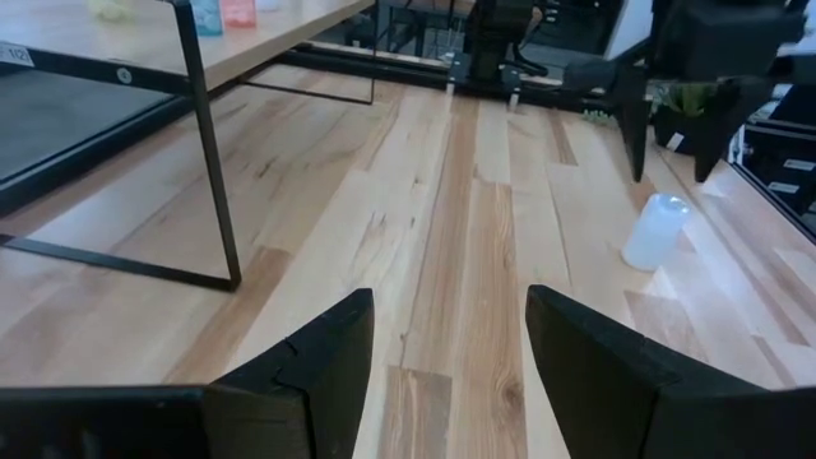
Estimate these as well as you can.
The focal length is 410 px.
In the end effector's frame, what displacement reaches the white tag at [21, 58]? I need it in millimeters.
left 209 mm / up 68 mm / forward 128 mm
